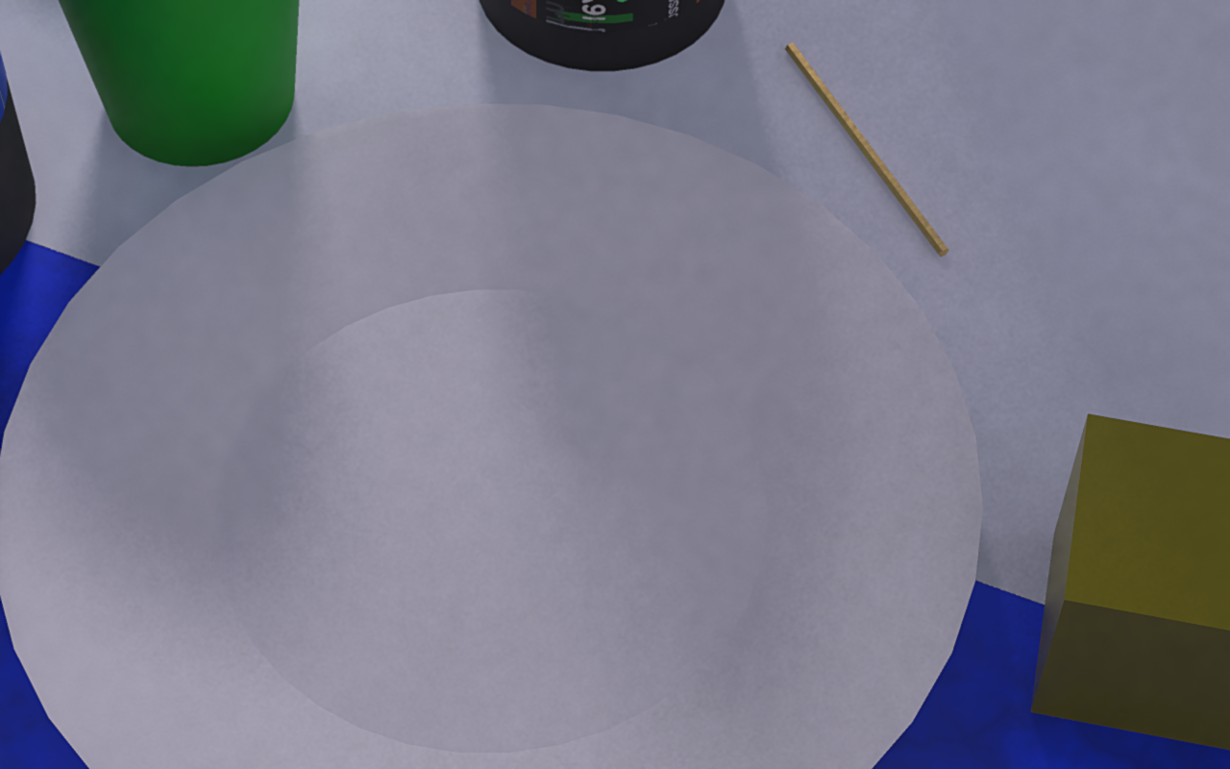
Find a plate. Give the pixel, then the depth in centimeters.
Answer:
(489,465), 58.3 centimeters

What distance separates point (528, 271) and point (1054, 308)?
0.13 metres

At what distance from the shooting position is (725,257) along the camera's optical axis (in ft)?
2.00

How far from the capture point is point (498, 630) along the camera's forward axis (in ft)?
1.83

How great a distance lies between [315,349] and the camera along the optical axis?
1.976 feet

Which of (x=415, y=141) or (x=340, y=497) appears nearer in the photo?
(x=340, y=497)

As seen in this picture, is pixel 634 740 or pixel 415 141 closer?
pixel 634 740

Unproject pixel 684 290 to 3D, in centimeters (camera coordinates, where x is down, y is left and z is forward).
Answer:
(-2.3, -1.7, 60.8)

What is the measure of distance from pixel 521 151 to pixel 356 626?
133mm

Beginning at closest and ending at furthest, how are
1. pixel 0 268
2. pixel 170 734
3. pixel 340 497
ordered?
1. pixel 170 734
2. pixel 340 497
3. pixel 0 268

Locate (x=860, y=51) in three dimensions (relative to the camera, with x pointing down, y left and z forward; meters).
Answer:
(-0.088, -0.065, 0.667)

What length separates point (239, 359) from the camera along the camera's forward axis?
1.956 feet

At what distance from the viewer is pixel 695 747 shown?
535mm

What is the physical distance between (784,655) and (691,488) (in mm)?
51

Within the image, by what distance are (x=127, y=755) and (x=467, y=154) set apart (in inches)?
7.04

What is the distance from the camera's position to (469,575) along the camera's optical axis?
0.57m

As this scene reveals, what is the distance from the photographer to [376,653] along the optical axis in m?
0.55

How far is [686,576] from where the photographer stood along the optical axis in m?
0.57
